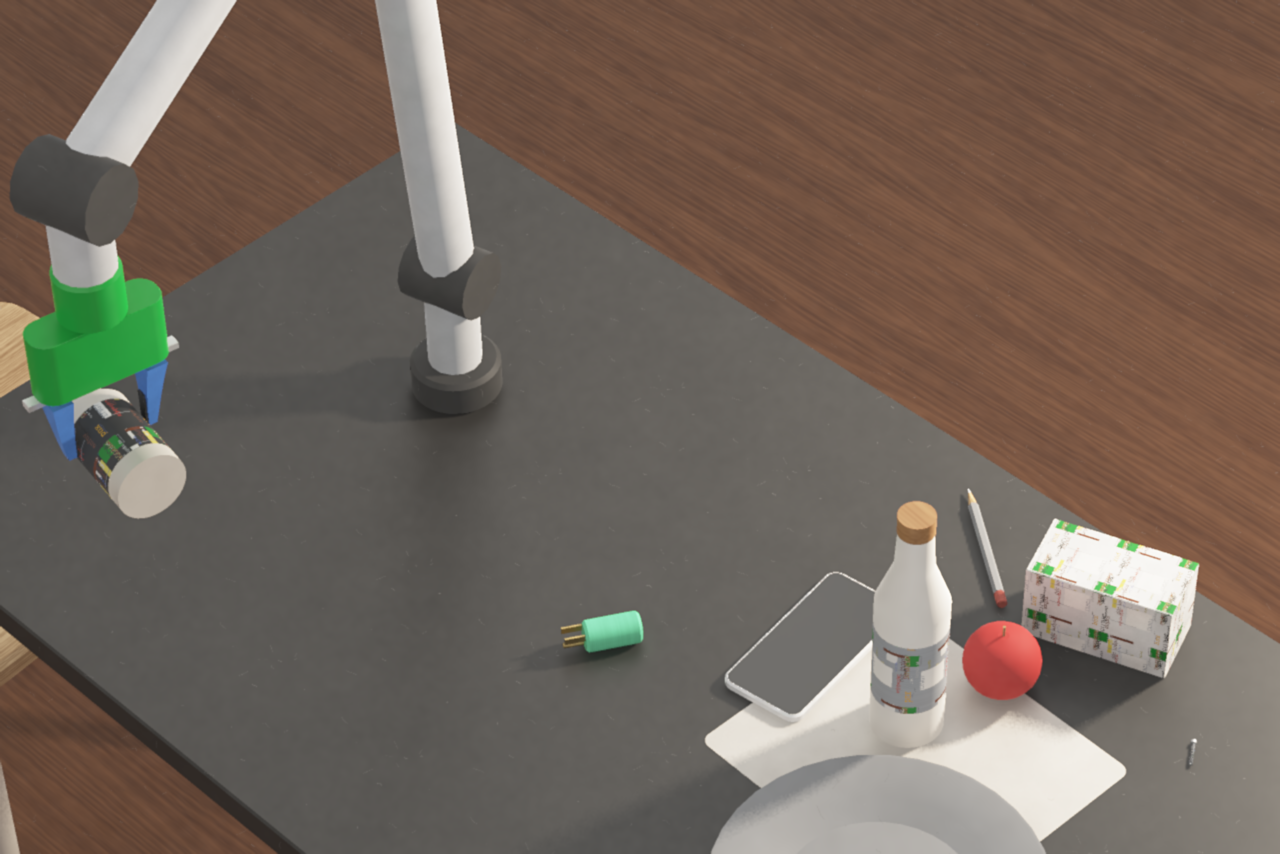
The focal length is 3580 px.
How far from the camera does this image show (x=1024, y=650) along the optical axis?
2850 mm

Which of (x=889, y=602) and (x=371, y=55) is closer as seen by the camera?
(x=889, y=602)

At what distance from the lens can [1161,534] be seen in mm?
4241

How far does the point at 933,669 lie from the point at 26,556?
30.92 inches

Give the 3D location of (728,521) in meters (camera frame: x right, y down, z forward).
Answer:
(0.075, 0.080, 3.037)

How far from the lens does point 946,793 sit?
2.793 metres

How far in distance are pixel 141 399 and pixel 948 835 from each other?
706 mm

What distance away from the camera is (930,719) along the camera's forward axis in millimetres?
2833

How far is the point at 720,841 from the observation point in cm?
275.5

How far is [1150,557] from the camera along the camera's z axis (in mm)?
2895

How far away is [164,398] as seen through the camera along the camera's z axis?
10.370 ft

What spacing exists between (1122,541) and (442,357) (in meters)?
0.620

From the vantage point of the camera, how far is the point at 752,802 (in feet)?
9.133

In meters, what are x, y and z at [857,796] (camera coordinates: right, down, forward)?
(0.170, 0.289, 2.798)

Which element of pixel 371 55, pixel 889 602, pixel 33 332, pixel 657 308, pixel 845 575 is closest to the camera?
pixel 33 332

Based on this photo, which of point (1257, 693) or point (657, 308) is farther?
point (657, 308)

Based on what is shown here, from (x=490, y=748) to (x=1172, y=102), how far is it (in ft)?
7.428

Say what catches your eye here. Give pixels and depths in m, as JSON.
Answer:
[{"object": "pencil", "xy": [986, 552], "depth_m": 2.994}, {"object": "bottle", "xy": [910, 637], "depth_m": 2.760}]
